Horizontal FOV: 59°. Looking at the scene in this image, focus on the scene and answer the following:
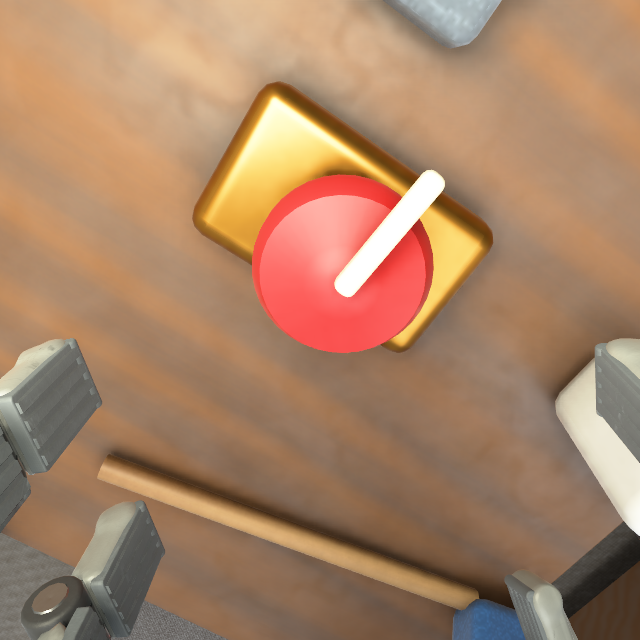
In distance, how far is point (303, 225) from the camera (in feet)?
0.63

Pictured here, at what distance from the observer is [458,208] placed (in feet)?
0.85

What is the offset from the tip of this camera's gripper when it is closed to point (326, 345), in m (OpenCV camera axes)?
(-0.005, -0.016, 0.061)

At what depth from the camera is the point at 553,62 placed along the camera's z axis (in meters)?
0.26

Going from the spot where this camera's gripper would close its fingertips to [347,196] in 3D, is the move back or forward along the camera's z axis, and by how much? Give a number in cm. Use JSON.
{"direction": "forward", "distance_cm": 3.9}

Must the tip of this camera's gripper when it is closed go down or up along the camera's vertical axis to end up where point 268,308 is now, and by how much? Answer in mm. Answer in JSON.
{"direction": "up", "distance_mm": 30}

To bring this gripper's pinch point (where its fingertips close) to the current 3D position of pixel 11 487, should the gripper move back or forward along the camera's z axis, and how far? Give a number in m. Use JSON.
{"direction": "back", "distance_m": 0.038}

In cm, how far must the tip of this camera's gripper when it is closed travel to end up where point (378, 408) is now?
18.4

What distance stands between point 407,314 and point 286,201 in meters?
0.06

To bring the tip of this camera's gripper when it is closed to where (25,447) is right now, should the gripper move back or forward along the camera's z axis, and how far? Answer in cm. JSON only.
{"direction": "back", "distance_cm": 2.9}

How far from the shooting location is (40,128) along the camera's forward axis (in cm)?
27.6

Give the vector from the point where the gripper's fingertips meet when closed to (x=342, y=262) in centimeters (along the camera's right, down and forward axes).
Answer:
(0.0, -4.6, 3.9)

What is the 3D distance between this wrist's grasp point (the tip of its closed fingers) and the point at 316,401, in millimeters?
182

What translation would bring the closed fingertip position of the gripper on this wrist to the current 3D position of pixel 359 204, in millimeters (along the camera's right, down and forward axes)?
(6, -65, 39)

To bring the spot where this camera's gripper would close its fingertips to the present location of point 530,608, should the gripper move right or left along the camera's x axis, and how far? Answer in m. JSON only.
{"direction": "right", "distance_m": 0.070}

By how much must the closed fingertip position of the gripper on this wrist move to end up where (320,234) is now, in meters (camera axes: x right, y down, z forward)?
(-0.007, -0.055, 0.040)

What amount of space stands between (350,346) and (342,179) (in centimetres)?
6.1

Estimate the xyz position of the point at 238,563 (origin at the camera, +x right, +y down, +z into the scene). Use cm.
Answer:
(-5.6, 16.7, 38.6)

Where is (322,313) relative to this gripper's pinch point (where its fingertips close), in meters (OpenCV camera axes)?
(-0.007, -0.028, 0.049)

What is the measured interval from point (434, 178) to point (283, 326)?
0.08 metres
